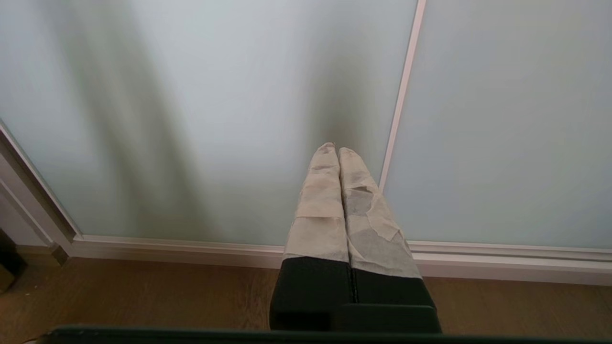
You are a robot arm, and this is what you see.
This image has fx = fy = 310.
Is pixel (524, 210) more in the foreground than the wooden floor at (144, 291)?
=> yes
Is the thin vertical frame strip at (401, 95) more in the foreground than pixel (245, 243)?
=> yes
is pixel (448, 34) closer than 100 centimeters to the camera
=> yes
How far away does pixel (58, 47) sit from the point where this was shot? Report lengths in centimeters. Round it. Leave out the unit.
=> 53
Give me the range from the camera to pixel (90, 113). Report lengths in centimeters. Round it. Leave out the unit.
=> 62
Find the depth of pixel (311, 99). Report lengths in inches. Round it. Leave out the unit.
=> 22
